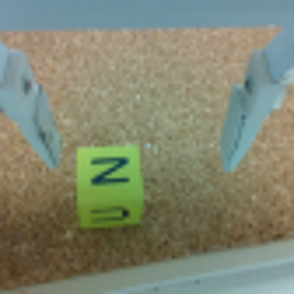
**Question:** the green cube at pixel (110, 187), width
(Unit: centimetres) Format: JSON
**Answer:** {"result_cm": 3.3}

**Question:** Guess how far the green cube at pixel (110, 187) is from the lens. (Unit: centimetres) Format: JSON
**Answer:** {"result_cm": 19.6}

